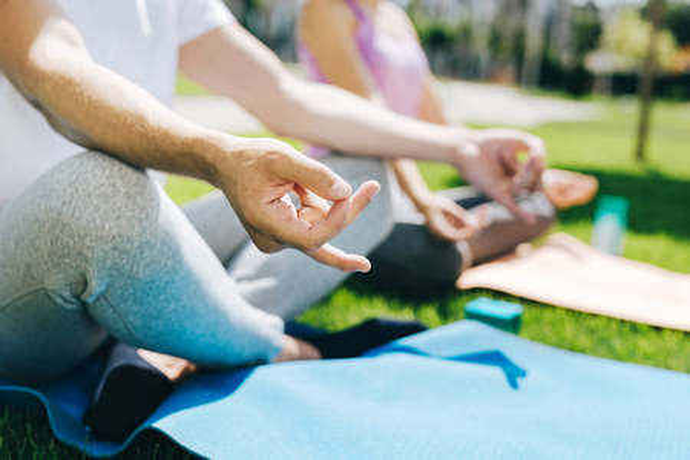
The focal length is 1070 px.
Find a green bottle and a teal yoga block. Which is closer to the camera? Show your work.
Green bottle: pixel (611, 224), depth: about 338.9 cm
Teal yoga block: pixel (496, 313), depth: about 232.9 cm
Compare the depths: 232.9 < 338.9
Closer to the camera: teal yoga block
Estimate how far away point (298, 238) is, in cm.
152.2
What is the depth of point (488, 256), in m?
3.110
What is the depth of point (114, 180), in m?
1.674
